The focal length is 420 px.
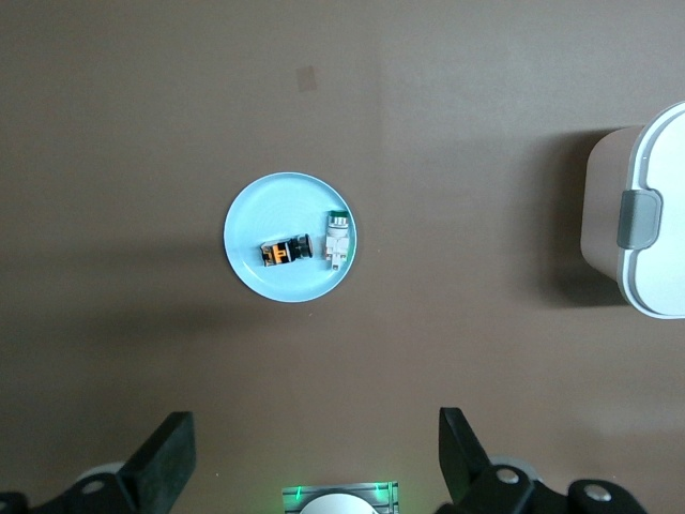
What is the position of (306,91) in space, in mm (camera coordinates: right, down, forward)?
(-52, -225, 546)

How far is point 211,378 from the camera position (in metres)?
0.646

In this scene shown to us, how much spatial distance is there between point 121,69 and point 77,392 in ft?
1.606

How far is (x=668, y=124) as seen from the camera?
16.43 inches

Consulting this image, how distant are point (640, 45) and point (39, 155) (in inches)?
32.11

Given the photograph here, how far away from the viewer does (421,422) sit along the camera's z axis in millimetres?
670

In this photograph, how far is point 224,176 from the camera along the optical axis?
0.572 m

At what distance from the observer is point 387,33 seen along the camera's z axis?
53.0 centimetres

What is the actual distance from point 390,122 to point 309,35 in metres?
0.150

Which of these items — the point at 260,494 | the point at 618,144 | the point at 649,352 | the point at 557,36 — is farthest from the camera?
the point at 260,494

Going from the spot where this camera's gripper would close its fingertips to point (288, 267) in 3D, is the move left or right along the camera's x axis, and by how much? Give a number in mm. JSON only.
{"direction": "left", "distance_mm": 73}

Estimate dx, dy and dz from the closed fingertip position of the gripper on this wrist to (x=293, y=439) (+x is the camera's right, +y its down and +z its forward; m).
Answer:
(-0.075, 0.228, 0.511)

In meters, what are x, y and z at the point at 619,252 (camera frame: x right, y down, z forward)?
(0.308, -0.011, 0.464)

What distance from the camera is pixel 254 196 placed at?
576 millimetres

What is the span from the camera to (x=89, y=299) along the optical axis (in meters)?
0.612

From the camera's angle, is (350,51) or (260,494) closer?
(350,51)

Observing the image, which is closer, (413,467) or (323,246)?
(323,246)

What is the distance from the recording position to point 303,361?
2.105 feet

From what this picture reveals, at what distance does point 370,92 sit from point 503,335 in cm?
40.6

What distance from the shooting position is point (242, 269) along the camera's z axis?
596 mm

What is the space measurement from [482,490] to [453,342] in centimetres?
55.7

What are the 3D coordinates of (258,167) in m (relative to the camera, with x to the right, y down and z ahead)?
(-0.120, -0.129, 0.570)

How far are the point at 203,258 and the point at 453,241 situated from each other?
36.1cm

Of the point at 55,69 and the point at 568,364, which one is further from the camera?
the point at 568,364

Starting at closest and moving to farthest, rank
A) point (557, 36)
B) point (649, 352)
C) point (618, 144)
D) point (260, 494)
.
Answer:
point (618, 144) < point (557, 36) < point (649, 352) < point (260, 494)

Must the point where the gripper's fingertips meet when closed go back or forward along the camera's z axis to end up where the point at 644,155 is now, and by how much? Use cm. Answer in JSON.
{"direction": "forward", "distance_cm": 26.3}

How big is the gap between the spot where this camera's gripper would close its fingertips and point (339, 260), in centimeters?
40.8
